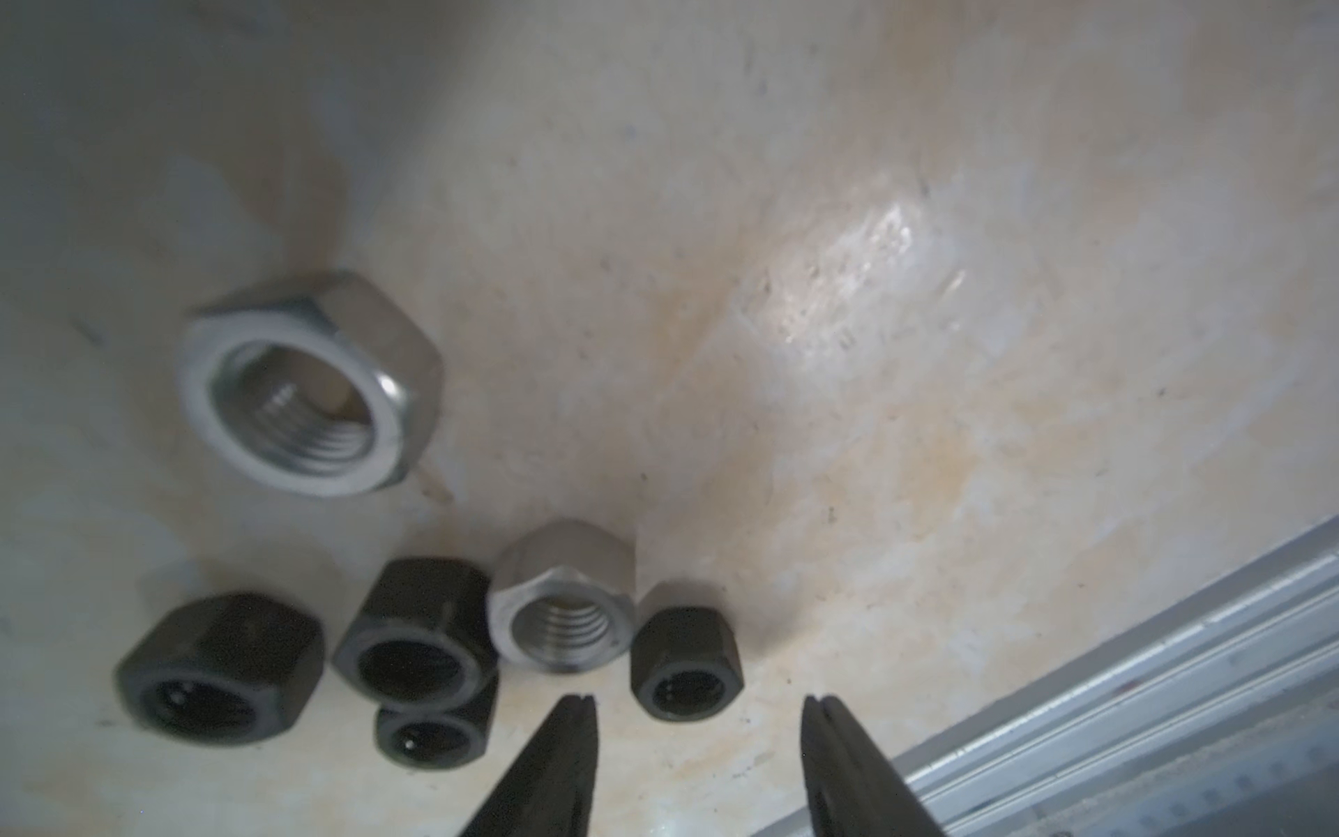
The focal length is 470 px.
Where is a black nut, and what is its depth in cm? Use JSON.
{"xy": [216, 678], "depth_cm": 7.4}
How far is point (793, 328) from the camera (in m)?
0.068
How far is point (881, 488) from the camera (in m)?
0.086
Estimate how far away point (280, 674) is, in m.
0.079
